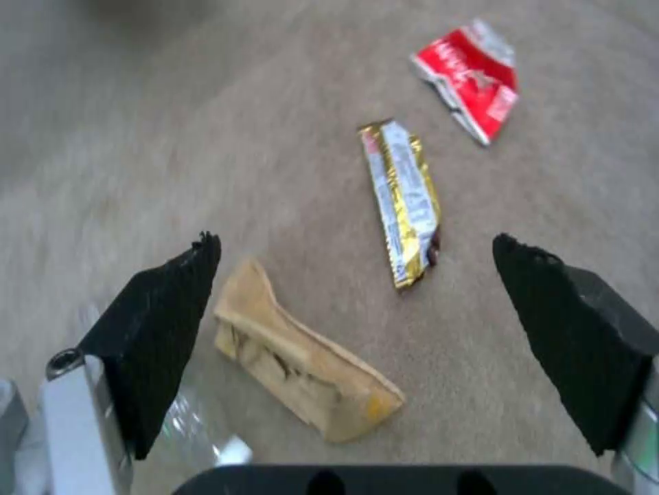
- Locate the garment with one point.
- I can't tell, because I don't see any garment.
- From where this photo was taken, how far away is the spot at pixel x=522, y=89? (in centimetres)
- 54.8 cm.
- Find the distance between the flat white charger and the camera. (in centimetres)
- I can't answer that: there isn't a flat white charger in the photo.
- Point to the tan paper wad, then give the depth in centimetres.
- x=302, y=357, 27.7 cm
